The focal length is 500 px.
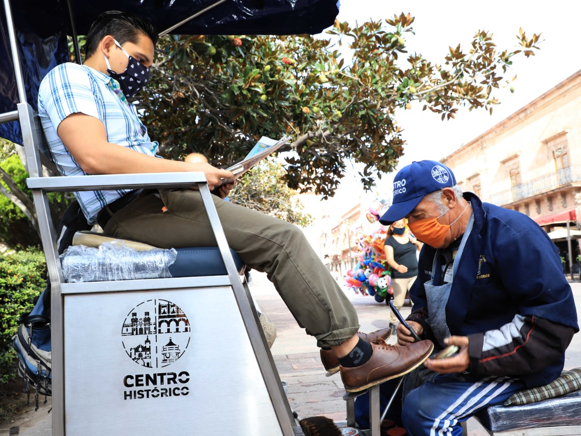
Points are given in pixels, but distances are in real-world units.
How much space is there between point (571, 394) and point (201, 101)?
609 cm

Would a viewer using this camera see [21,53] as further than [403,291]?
No

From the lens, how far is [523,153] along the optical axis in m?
33.7

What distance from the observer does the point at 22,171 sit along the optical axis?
46.2ft

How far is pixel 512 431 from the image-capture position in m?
1.76

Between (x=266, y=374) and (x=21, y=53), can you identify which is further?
(x=21, y=53)

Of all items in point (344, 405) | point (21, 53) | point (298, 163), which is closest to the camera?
point (21, 53)

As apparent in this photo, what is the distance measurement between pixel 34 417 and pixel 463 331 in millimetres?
3674

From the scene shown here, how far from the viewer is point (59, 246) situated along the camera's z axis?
209 centimetres

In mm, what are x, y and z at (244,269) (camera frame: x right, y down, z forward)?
(-186, 207, 2034)

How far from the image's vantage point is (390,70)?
7.45 meters

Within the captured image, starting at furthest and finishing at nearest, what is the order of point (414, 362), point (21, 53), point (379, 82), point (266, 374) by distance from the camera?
1. point (379, 82)
2. point (21, 53)
3. point (414, 362)
4. point (266, 374)

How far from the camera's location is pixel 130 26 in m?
2.24

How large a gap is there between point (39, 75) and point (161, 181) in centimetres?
155

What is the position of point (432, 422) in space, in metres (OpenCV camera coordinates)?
(0.52, 0.74, 1.81)

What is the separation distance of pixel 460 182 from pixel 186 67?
38157 mm

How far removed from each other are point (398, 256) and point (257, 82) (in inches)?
147

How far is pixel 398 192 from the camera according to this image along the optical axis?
7.15 feet

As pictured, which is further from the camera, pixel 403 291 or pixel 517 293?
pixel 403 291

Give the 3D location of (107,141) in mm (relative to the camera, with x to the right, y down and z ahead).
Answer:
(-651, -272, 1788)

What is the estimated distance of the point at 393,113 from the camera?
8472 mm

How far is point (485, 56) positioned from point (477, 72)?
268 mm

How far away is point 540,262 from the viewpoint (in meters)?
1.78
